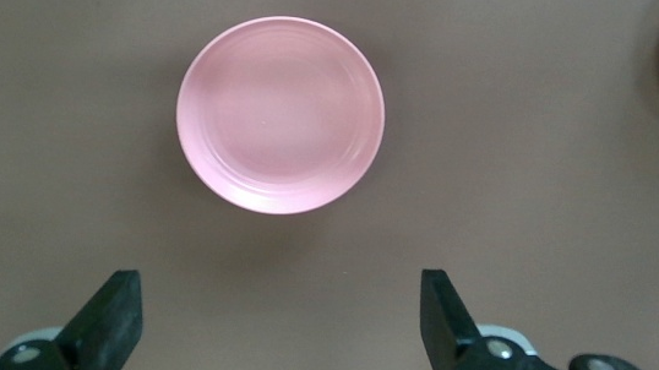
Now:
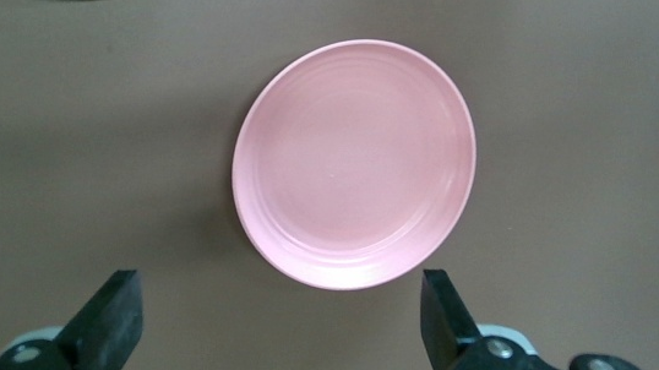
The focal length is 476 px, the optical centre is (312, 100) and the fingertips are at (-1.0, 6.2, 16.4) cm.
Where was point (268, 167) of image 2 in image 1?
[211, 111]
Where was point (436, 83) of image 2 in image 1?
[352, 58]
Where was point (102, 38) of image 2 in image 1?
out of view
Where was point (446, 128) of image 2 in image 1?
[360, 94]
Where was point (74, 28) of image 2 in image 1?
out of view
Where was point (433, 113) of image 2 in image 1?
[349, 81]
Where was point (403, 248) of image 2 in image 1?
[321, 187]
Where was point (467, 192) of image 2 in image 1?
[375, 149]
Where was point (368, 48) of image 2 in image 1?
[296, 24]
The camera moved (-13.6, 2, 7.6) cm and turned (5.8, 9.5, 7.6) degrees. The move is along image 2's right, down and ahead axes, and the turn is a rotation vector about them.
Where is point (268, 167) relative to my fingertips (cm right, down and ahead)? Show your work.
Same point in image 1: (211, 111)
Lens distortion: small
Corrected for the turn = (211, 111) rotated by (-5.8, -9.5, -7.6) degrees = (129, 181)
Shift in x = 129 − 268 = -139 px
Pixels from centre = 129 − 312 = -183 px
Depth = (focal length × move right − pixels from centre × move ahead) ÷ shift = (476 × (-13.6) − (-183) × 7.6) ÷ (-139) = (-6473.6 − (-1390.8)) ÷ (-139) = -5082.8 ÷ (-139) = 36.6 cm
Right of the camera = (x − centre x) × depth ÷ focal length = (268 − 312) × 36.6 ÷ 476 = -3.4 cm
Down from the camera = (y − centre y) × depth ÷ focal length = (167 − 100) × 36.6 ÷ 476 = 5.2 cm
From the fingertips = (right, down, depth) − fingertips = (-3.4, 5.2, 36.6) − (-1.0, 6.2, 16.4) = (-2.4, -1.0, 20.2) cm
Between the fingers? no
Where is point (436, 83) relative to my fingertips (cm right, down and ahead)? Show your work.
Same point in image 1: (352, 58)
Lens distortion: small
Corrected for the turn = (352, 58) rotated by (-5.8, -9.5, -7.6) degrees = (270, 107)
Shift in x = 270 − 436 = -166 px
Pixels from centre = 270 − 312 = -42 px
Depth = (focal length × move right − pixels from centre × move ahead) ÷ shift = (476 × (-13.6) − (-42) × 7.6) ÷ (-166) = (-6473.6 − (-319.2)) ÷ (-166) = -6154.4 ÷ (-166) = 37.1 cm
Right of the camera = (x − centre x) × depth ÷ focal length = (436 − 312) × 37.1 ÷ 476 = 9.7 cm
Down from the camera = (y − centre y) × depth ÷ focal length = (83 − 100) × 37.1 ÷ 476 = -1.3 cm
From the fingertips = (right, down, depth) − fingertips = (9.7, -1.3, 37.1) − (-1.0, 6.2, 16.4) = (10.7, -7.5, 20.7) cm
Between the fingers? no
